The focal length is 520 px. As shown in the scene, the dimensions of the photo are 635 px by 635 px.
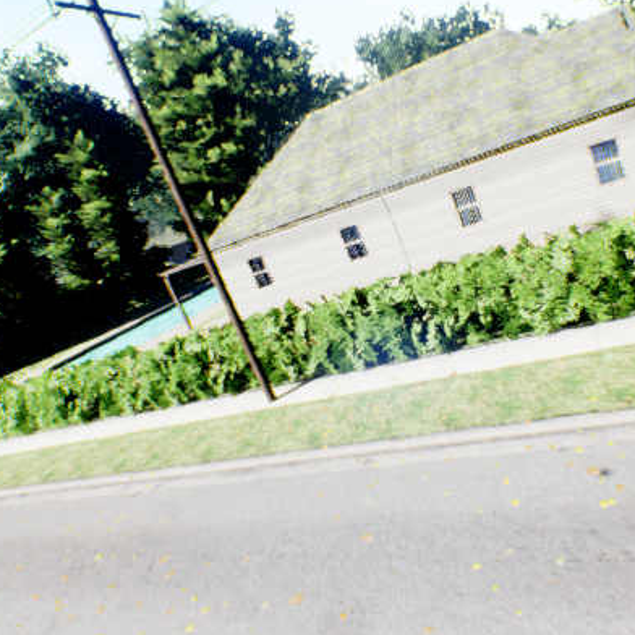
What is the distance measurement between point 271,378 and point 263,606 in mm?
7035

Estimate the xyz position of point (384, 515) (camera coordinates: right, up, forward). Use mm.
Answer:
(930, -2589, 7007)

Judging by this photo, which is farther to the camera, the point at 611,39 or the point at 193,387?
the point at 611,39

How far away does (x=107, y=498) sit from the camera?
11620 millimetres

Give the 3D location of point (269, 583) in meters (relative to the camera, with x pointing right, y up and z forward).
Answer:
(-0.53, -3.24, 6.81)

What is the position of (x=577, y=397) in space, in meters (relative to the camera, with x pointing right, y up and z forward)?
(3.84, -1.17, 7.28)

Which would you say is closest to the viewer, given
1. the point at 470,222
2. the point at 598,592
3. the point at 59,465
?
the point at 598,592

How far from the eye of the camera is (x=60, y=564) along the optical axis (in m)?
9.74

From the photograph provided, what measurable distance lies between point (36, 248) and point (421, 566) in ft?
207

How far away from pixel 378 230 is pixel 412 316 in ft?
30.8

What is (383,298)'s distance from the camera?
1120cm

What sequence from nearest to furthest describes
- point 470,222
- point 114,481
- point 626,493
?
1. point 626,493
2. point 114,481
3. point 470,222

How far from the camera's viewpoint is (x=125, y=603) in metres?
7.82

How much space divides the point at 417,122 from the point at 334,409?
46.6 feet

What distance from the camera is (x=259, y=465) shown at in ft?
32.7

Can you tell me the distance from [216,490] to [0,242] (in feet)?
131

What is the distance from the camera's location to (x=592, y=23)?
1008 inches

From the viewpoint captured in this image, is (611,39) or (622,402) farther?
(611,39)

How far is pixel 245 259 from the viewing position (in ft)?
79.5

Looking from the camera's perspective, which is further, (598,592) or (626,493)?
(626,493)

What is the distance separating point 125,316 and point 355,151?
33.9m

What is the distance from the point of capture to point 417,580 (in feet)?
18.8

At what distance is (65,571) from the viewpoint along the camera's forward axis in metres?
9.45
